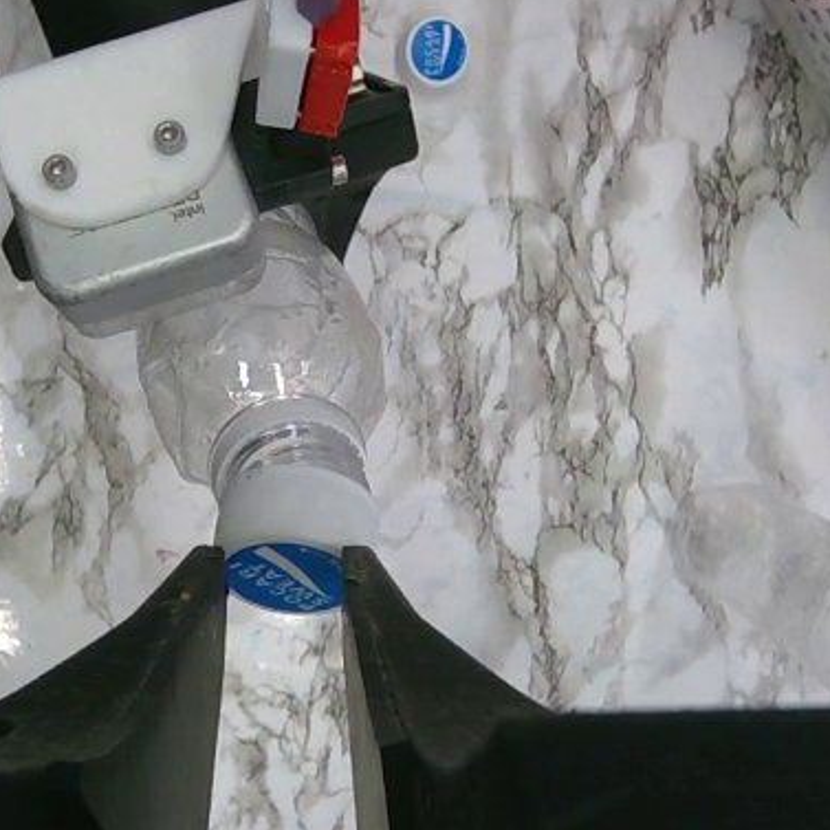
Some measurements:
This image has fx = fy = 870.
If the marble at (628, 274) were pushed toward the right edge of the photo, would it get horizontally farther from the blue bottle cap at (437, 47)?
Yes.
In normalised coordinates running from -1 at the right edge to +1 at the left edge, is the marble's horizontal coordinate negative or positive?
Negative.
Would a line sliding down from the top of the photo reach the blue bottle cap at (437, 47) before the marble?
Yes.
